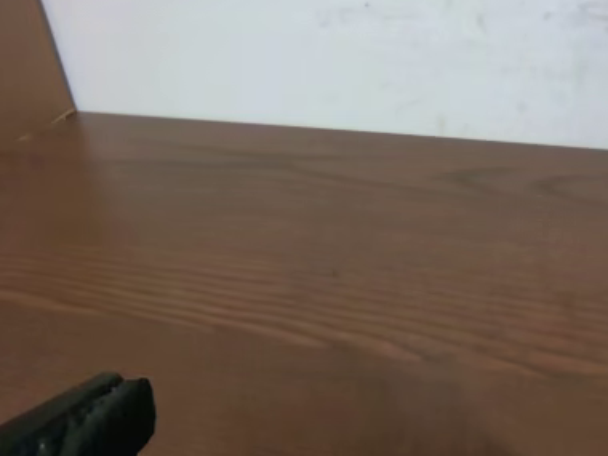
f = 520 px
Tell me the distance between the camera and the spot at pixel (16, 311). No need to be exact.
0.40 meters

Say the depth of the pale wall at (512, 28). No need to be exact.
0.51 meters

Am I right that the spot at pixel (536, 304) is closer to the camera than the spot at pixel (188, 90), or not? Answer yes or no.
yes

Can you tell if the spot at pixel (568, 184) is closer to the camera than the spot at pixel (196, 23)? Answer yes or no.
yes

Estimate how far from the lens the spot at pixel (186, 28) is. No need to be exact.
0.64 meters

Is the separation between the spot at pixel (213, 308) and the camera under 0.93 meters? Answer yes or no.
yes

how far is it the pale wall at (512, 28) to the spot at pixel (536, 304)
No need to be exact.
0.32 meters

